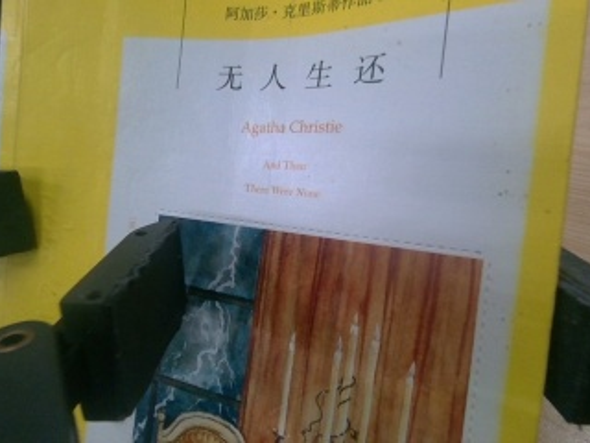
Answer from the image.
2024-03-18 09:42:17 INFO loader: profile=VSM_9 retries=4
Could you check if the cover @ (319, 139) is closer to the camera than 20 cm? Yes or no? yes
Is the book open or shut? The book is shut, with its front cover showing.
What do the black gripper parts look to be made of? Probably black plastic
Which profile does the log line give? The log line gives the profile as VSM_9.
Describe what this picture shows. A yellow and white Chinese edition of Agatha Christie's And Then There Were None is seen up close, with black gripper parts at the edges and an illustration of candles and lightning on its cover.
